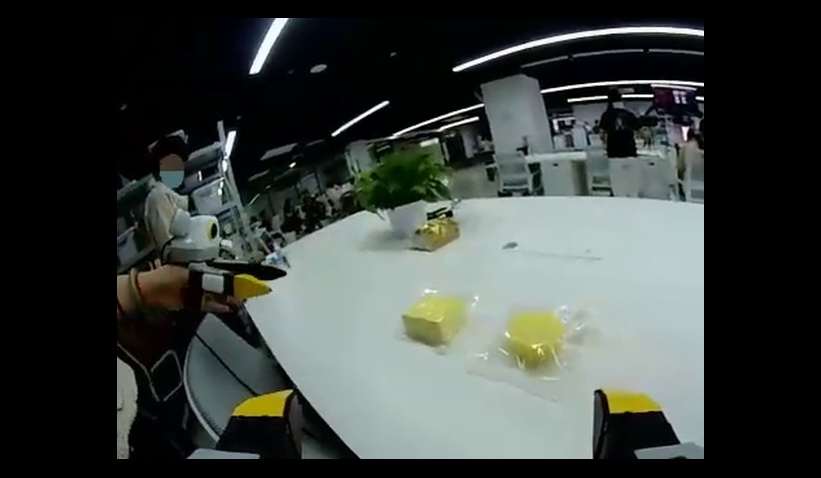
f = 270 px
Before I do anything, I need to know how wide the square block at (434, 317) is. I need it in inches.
4.0 inches.

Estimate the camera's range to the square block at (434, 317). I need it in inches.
16.5 inches.

